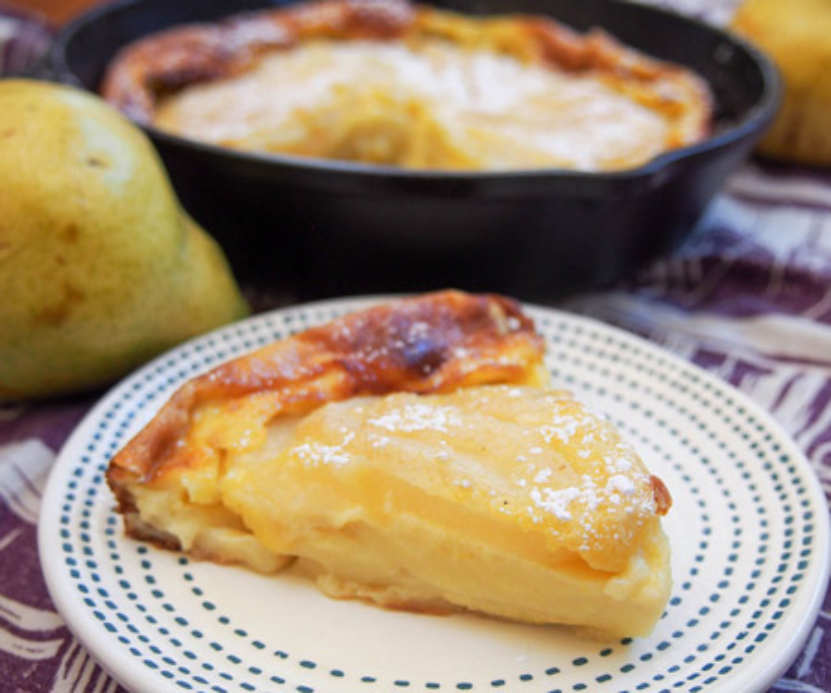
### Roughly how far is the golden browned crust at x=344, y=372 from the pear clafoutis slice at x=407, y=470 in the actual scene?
Around 0.042 meters

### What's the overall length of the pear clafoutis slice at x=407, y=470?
Around 0.111 meters

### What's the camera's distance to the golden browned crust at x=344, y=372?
Around 0.361 meters

